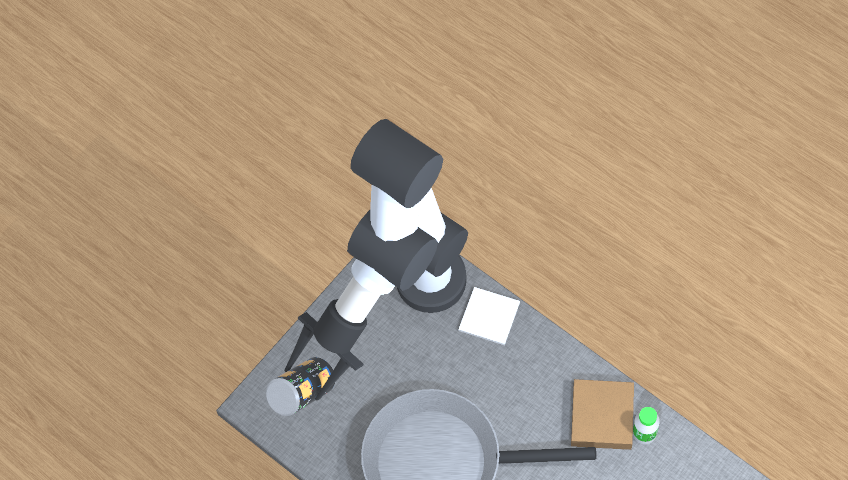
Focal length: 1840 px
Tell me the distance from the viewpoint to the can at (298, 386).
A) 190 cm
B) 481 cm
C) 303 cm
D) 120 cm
C
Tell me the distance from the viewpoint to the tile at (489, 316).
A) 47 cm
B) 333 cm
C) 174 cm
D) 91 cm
B
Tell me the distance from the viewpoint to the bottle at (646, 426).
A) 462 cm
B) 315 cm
B
